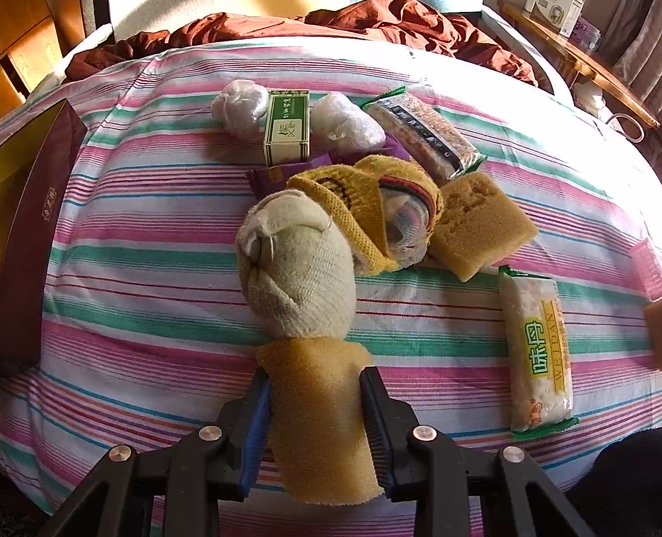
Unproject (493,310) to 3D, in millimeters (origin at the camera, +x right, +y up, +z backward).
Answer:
(107, -26, -178)

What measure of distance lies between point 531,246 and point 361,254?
162 mm

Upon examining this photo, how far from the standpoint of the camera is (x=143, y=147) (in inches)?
8.78

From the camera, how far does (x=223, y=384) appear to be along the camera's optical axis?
0.149m

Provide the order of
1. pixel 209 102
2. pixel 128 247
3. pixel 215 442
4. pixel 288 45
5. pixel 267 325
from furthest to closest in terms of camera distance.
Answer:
pixel 288 45 → pixel 209 102 → pixel 128 247 → pixel 267 325 → pixel 215 442

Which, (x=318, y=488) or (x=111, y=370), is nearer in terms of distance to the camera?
(x=318, y=488)

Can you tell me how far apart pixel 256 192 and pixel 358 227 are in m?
0.086

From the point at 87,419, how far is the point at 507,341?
27.0cm

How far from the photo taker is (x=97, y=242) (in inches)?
7.12

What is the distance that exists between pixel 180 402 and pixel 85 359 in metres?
0.078

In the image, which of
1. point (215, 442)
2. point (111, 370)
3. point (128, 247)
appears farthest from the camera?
point (128, 247)

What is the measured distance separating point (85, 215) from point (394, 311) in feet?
0.844

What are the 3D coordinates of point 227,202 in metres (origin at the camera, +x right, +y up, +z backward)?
(-0.071, 0.047, -0.201)

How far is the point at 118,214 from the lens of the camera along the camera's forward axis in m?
0.192

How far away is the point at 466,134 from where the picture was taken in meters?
0.255

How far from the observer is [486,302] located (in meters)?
0.181

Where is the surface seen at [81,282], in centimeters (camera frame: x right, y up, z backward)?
(-17.9, -0.6, -16.7)

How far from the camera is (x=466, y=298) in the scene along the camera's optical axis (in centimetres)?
18.1

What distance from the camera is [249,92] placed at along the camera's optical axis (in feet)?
0.658

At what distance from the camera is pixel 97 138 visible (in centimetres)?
23.4

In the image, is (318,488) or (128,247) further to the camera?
(128,247)

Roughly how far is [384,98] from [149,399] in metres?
0.285

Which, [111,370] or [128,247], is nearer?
[111,370]
